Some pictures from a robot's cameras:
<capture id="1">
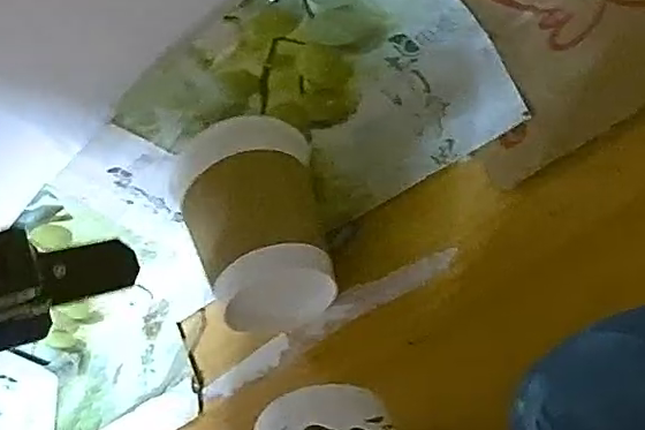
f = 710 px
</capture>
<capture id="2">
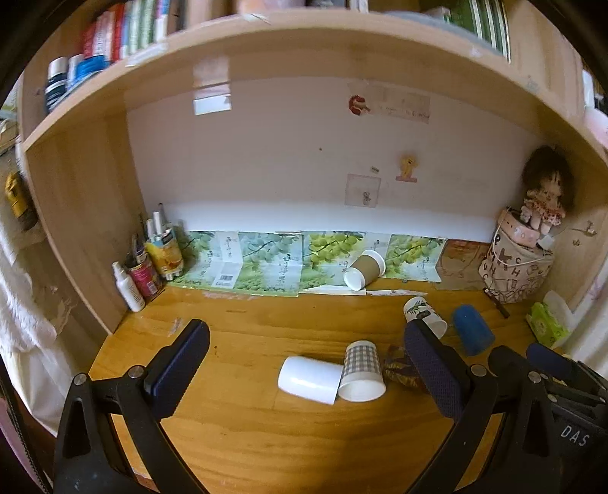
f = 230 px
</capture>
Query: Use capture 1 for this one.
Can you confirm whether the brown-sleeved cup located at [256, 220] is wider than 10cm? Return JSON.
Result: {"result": false}
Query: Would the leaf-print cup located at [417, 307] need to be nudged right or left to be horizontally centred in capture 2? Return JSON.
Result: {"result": "left"}
